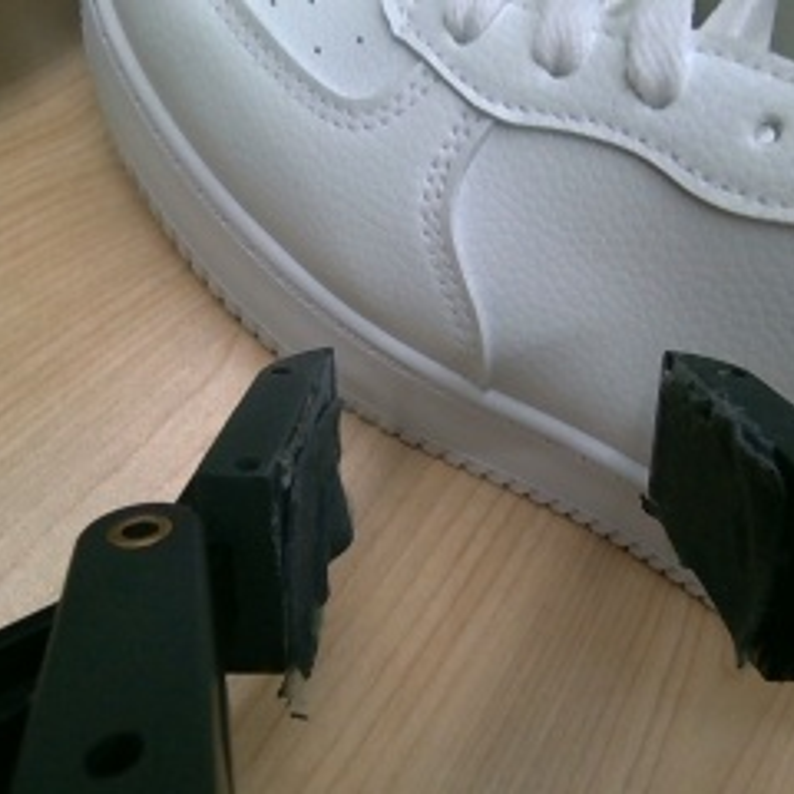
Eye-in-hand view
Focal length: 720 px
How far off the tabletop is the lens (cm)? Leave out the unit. 14.5
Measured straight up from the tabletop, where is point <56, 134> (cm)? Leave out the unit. 0.0
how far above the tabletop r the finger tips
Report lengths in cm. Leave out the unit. 4.7
